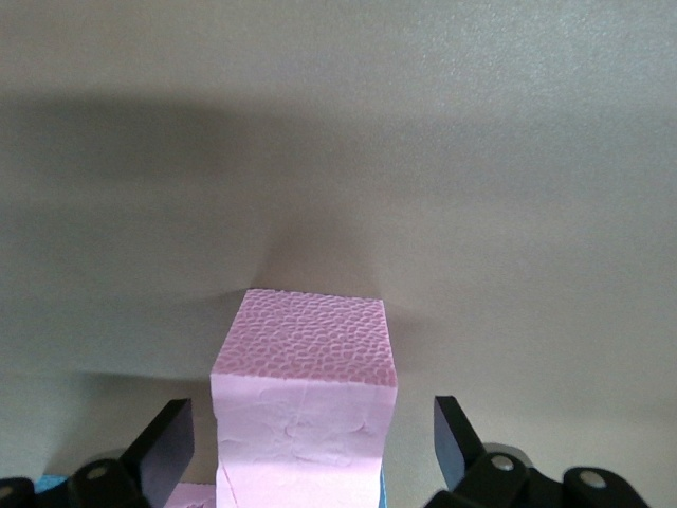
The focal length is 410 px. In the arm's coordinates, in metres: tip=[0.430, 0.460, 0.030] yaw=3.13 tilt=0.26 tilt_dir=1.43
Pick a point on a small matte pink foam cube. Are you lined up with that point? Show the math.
Small matte pink foam cube: at (305, 406)
Where the gripper would land: (314, 404)
Error right in the image ≈ 0.001 m
Error up in the image ≈ 0.024 m
Image right, in the arm's axes = (cos(yaw), sin(yaw)) = (cos(3.13), sin(3.13)) = (-1.000, 0.012)
Image up, in the arm's axes = (-sin(yaw), cos(yaw)) = (-0.012, -1.000)
Move = error right · image right + error up · image up = 0.001 · (-1.000, 0.012) + 0.024 · (-0.012, -1.000) = (-0.001, -0.024) m
Goal = tip + move = (0.430, 0.460) + (-0.001, -0.024) = (0.429, 0.436) m
Distance to move = √((-0.001)² + (-0.024)²) = 0.024 m
Lined up (within 0.02 m)? 0.024 ≥ 0.02, so no
